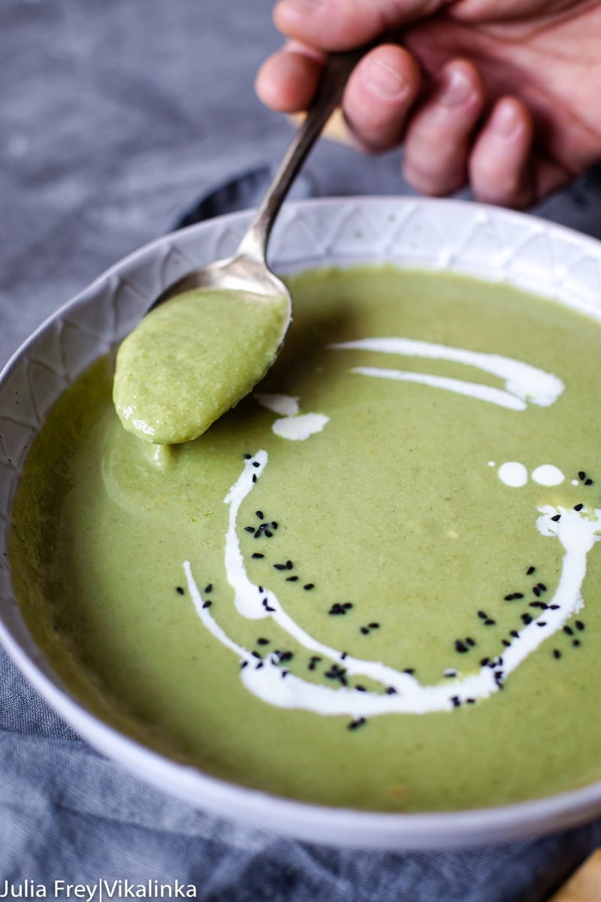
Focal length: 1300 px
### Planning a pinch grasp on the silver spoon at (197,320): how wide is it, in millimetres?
32 mm.

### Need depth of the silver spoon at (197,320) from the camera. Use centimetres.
33.9 cm.

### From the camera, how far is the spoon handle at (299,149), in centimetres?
37.3 cm.

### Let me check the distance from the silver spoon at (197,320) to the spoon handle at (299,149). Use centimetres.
6.8 cm.

